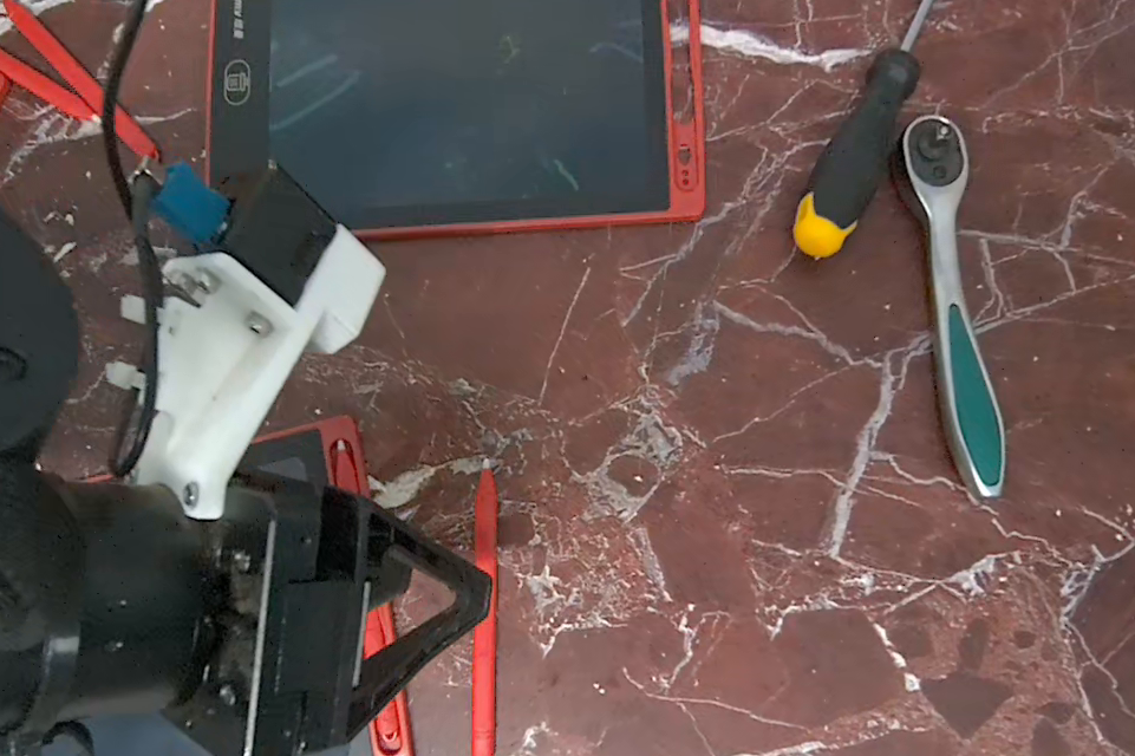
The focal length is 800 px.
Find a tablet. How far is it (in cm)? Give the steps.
Location: (455, 67)
Edge pixels: (210, 84), (698, 58)
Size in pixels = sqrt((698 - 210)^2 + (84 - 58)^2) = 489 px
Actual size: about 22.4 cm
Depth = focal length * actual size / size in pixels = 800 * 22.4 / 489 = 36.6 cm
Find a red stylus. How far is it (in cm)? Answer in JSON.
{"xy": [487, 487], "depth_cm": 34.0}
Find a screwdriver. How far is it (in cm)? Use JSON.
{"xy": [856, 156], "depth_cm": 32.3}
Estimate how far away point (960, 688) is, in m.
0.315
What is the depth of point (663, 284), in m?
0.346
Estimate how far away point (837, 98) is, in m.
0.350
